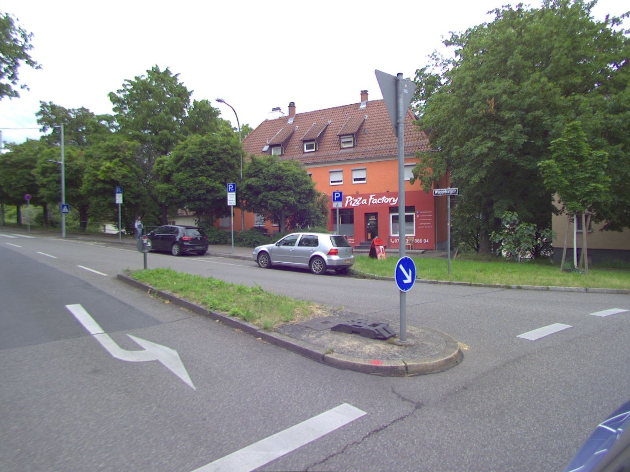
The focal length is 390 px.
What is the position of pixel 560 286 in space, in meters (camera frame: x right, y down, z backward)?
(6.94, 1.39, -11.41)

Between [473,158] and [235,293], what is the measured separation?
18920 millimetres

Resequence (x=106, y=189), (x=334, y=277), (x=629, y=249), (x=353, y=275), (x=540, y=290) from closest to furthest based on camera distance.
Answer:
(x=540, y=290)
(x=334, y=277)
(x=353, y=275)
(x=106, y=189)
(x=629, y=249)

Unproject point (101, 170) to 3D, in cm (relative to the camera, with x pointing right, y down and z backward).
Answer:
(-1362, -404, -2430)

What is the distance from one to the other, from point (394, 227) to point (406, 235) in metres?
1.11

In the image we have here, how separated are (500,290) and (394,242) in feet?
54.3

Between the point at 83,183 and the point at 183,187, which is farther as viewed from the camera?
the point at 83,183

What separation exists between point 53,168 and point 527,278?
30162mm

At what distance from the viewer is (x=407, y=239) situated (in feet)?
87.2

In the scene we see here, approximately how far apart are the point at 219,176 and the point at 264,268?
10.5 meters

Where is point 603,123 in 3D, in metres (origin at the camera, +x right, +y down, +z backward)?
(12.20, -4.59, -17.07)

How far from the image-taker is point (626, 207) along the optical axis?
89.5 ft

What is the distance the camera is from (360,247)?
89.6ft

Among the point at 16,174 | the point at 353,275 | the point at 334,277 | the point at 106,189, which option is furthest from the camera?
the point at 16,174

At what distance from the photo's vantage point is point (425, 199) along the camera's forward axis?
85.3 feet

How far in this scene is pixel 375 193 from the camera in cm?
2743

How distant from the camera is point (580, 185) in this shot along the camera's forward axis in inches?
584

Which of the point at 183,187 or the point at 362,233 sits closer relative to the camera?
the point at 183,187

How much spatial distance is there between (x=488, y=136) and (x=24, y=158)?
1323 inches

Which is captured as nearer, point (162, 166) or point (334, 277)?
point (334, 277)

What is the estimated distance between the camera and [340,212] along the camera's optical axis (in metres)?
31.1

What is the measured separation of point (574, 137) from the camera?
48.9 feet

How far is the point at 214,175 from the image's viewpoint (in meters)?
22.9
